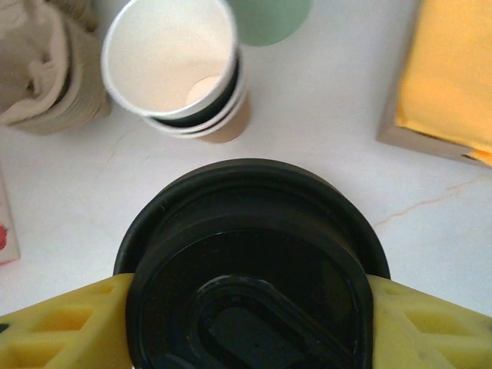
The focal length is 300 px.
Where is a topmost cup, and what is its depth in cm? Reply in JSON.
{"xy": [170, 50], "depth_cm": 23.0}
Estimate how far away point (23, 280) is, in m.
0.353
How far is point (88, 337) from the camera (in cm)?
6.4
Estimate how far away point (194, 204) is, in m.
0.088
